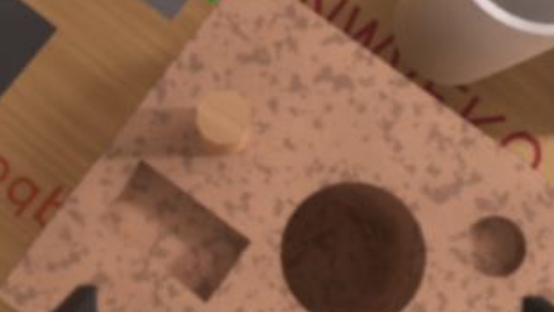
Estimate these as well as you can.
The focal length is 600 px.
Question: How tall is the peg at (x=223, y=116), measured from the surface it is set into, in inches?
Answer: 1 inch.

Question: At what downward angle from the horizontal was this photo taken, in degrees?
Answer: 79 degrees.

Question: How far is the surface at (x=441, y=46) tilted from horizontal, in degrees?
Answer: 85 degrees.

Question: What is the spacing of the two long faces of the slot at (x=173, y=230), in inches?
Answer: 1 inch.

